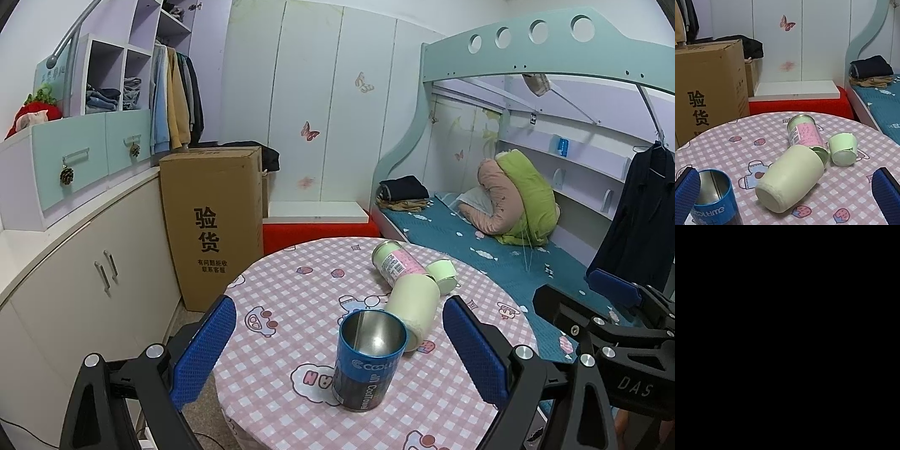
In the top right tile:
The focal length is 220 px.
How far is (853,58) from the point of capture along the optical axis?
1.813 metres

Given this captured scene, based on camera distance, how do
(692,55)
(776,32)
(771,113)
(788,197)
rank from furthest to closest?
(776,32)
(692,55)
(771,113)
(788,197)

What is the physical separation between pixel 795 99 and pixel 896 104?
72.4 centimetres

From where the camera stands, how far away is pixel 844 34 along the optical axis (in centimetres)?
174.9

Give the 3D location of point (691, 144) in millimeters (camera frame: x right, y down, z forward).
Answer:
(-253, 86, 539)

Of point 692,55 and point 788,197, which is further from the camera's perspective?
point 692,55

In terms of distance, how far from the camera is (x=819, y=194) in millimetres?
382

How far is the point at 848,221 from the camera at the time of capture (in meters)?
0.321

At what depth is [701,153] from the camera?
0.507 metres

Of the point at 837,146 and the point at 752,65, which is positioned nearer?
the point at 837,146

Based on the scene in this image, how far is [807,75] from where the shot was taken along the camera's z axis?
1.917 meters

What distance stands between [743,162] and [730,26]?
5.083 ft

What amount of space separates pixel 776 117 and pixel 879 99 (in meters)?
1.016

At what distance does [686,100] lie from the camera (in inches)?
48.00

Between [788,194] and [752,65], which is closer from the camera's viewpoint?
[788,194]

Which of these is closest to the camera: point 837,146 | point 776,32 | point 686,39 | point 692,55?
point 837,146

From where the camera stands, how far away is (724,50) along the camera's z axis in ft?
3.557

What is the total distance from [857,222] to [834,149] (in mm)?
159

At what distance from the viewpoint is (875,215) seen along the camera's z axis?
32.2cm

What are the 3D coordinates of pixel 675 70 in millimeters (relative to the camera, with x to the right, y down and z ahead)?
(-637, -236, 1132)

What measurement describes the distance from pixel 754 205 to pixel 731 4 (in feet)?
5.588

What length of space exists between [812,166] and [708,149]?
28.5 centimetres

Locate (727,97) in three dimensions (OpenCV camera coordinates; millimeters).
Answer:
(-335, -87, 1207)
